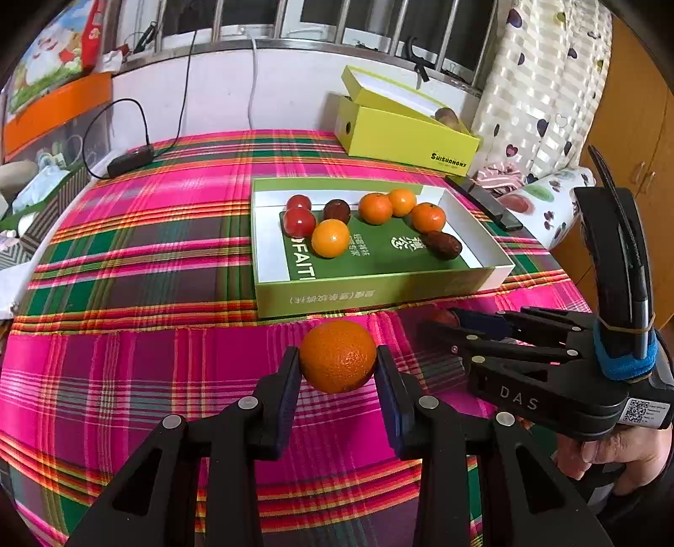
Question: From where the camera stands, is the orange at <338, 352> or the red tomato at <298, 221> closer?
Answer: The orange.

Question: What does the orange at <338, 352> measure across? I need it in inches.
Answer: 1.3 in.

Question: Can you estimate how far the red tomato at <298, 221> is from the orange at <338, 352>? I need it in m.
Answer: 0.151 m.

